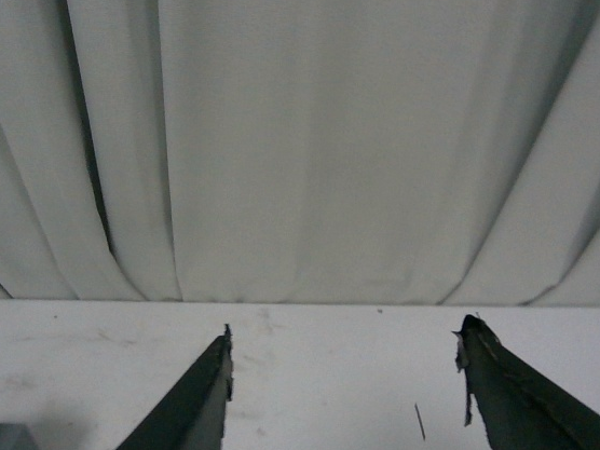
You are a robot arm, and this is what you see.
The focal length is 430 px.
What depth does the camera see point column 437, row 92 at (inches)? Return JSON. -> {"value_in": 14.5}
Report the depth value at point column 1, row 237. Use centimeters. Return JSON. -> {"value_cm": 45.1}
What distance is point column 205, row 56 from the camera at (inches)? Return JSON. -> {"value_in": 13.3}
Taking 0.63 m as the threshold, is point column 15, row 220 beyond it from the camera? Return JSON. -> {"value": false}
